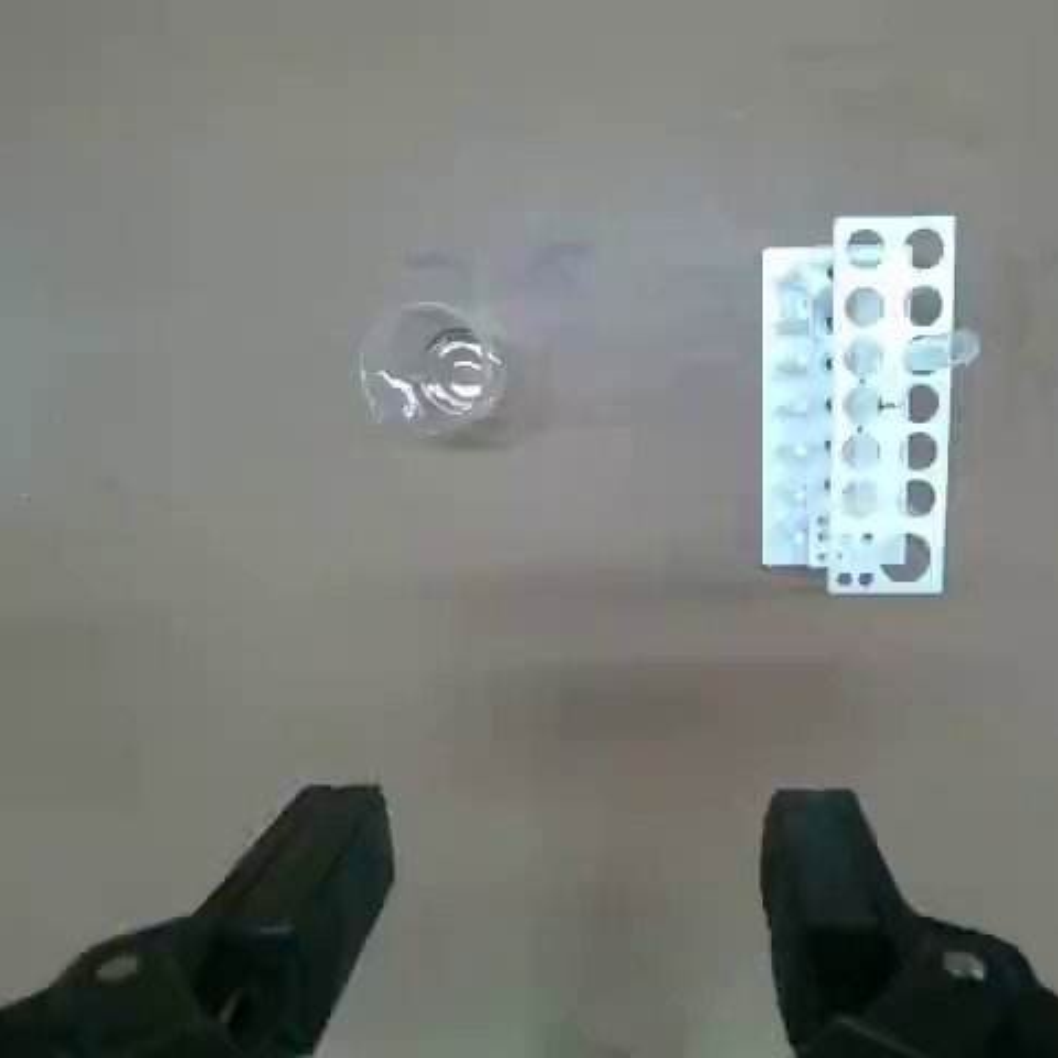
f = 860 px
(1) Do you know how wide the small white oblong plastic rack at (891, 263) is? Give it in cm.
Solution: The small white oblong plastic rack at (891, 263): about 6.9 cm.
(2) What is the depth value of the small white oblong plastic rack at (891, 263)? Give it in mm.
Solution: Depth: 487 mm.
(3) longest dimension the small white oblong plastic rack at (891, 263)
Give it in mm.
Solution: I'd put the small white oblong plastic rack at (891, 263) at 219 mm.
